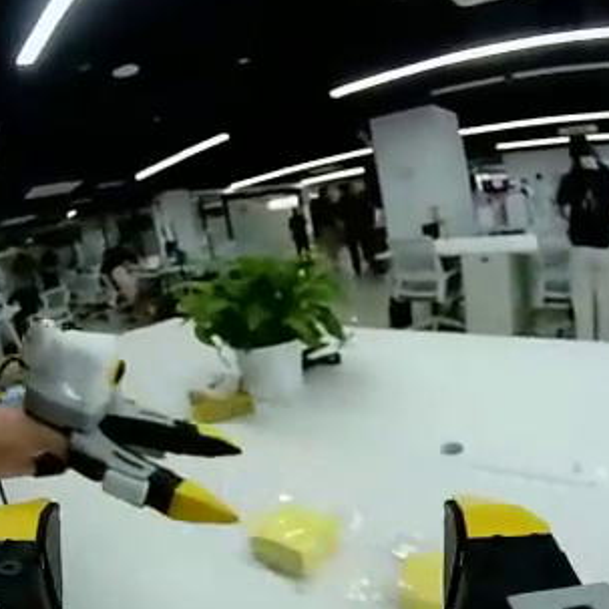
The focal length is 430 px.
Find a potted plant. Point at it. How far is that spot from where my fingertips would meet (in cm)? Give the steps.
Where the fingertips would meet: pixel (285, 493), depth ≈ 12.8 cm
Potted plant: pixel (268, 308), depth ≈ 85.8 cm
Ahead = object depth − fingertip depth = 85.8 − 12.8 = 73.0 cm
Right of the fingertips ≈ 2.6 cm
Down from the fingertips ≈ -7.8 cm
Total distance = √(ahead² + right² + down²) = √(73.0² + 2.6² + (-7.8)²) = 73.5 cm
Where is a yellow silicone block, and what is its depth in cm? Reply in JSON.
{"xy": [294, 537], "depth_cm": 42.7}
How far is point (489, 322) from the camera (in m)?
2.942
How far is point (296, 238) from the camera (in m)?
5.303
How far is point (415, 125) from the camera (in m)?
5.158
